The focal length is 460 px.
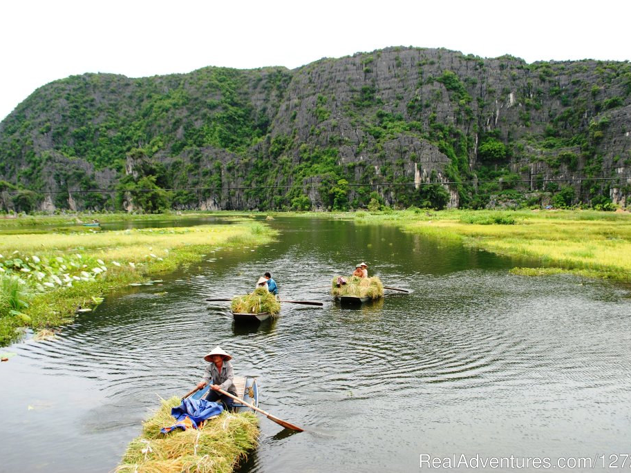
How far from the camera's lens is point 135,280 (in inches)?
1136

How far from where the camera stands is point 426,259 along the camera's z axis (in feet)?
127

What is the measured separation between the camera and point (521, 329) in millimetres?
18969

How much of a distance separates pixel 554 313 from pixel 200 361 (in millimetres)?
15995

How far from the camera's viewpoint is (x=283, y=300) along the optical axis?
2393 cm

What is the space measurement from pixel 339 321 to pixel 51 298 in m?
14.2

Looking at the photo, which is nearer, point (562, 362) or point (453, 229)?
point (562, 362)

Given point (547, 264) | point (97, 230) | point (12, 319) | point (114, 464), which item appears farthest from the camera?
point (97, 230)

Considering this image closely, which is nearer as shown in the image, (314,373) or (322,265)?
(314,373)

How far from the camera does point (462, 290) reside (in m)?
26.6

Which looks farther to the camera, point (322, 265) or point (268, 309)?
point (322, 265)

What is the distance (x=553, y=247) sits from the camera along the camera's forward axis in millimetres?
40885

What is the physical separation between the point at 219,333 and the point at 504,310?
43.7 feet

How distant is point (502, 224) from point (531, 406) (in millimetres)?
64056

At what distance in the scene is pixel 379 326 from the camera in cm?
1933

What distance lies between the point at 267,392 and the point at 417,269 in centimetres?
2273

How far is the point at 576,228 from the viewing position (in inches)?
2279

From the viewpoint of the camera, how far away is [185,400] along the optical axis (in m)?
10.1

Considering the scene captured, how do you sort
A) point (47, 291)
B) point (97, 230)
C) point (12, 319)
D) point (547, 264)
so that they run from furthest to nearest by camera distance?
point (97, 230) → point (547, 264) → point (47, 291) → point (12, 319)

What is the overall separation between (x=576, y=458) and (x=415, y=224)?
70.3 meters

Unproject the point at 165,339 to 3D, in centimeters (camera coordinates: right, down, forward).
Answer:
(-570, 392, 1756)

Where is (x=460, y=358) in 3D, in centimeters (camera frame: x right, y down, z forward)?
(493, 413, 1561)

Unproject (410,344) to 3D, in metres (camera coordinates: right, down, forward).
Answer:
(3.48, 3.99, 16.90)
